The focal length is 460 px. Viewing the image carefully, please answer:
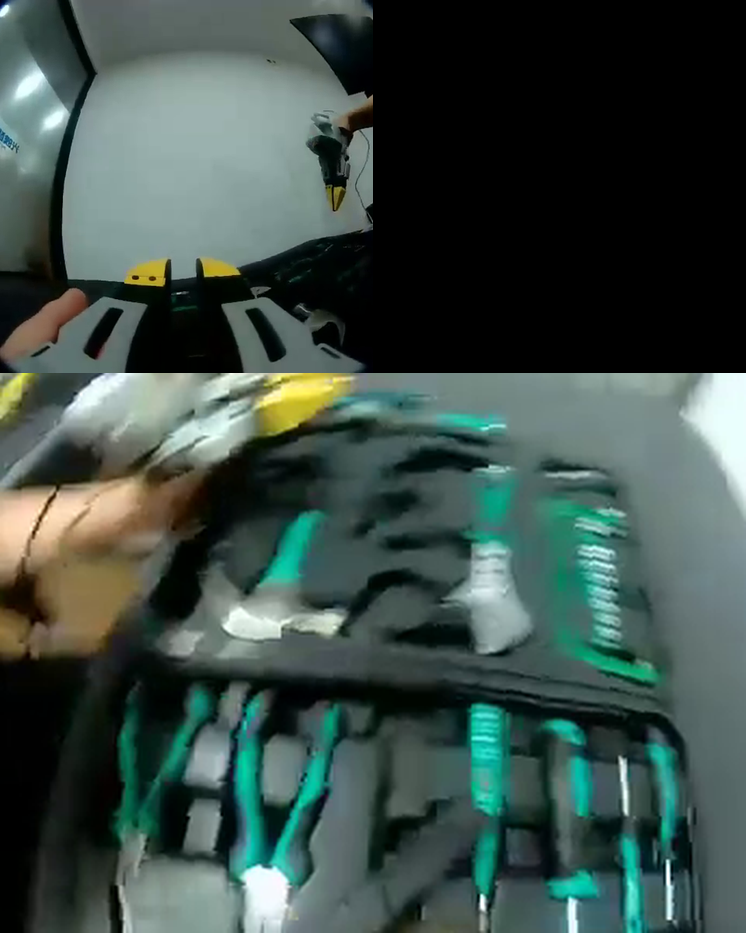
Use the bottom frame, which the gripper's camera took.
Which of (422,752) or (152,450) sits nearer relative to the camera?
(422,752)

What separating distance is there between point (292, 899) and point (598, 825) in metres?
0.173

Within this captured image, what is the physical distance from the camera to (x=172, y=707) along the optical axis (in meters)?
0.261

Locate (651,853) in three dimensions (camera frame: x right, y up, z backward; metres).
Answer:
(0.161, -0.114, -0.211)

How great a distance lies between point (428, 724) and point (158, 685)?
0.171 m

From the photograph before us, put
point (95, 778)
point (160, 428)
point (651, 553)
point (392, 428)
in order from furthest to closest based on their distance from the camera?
point (392, 428) → point (651, 553) → point (160, 428) → point (95, 778)

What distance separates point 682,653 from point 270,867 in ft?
1.085

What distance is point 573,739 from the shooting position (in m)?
0.253

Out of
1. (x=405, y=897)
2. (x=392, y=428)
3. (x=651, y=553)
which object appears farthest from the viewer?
(x=392, y=428)

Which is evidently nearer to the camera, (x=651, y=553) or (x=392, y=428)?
(x=651, y=553)

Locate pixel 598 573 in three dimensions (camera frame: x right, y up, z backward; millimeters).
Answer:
(174, 70, -331)

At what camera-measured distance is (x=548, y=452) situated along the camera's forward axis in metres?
0.424

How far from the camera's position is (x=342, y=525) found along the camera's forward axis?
1.119 ft

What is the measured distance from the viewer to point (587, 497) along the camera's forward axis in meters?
0.388

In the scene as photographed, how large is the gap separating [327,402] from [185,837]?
273 millimetres

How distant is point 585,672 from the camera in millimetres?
277

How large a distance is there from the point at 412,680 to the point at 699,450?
2.298 feet

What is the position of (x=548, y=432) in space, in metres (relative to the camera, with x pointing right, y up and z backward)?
(0.192, 0.279, -0.483)

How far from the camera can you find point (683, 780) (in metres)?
0.236

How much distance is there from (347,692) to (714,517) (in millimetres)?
517

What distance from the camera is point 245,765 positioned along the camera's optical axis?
24.2 centimetres

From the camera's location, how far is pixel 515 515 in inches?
14.15

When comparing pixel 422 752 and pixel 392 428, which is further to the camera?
pixel 392 428
